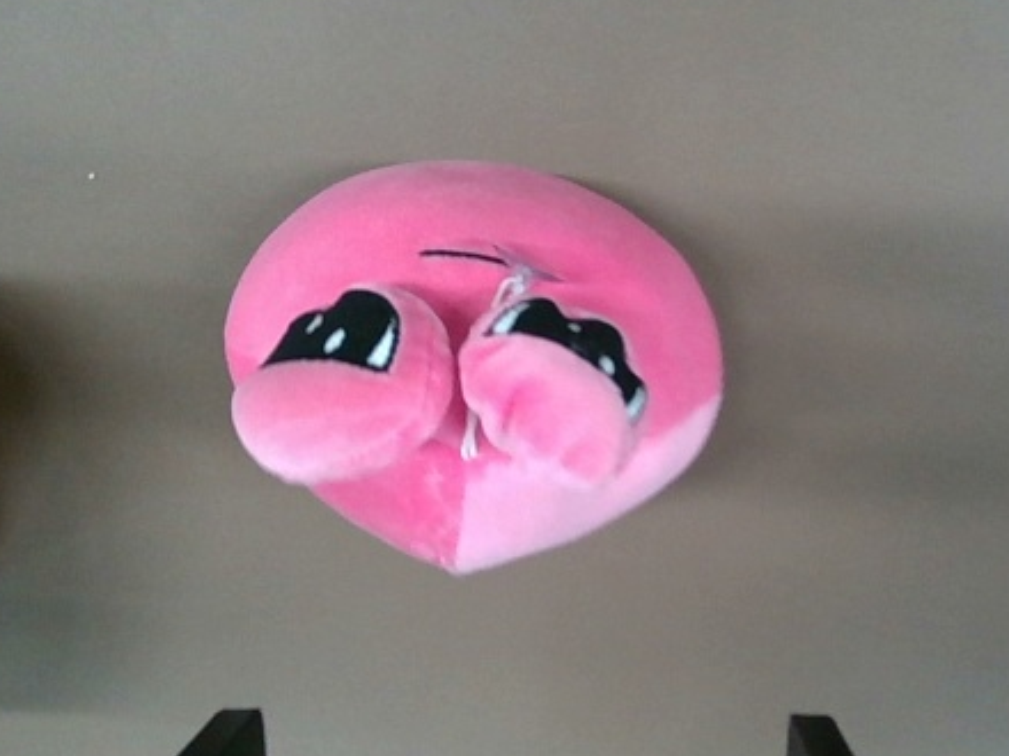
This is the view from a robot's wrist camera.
Width-wise, the plush located at 475,353 comes in at 17 cm.
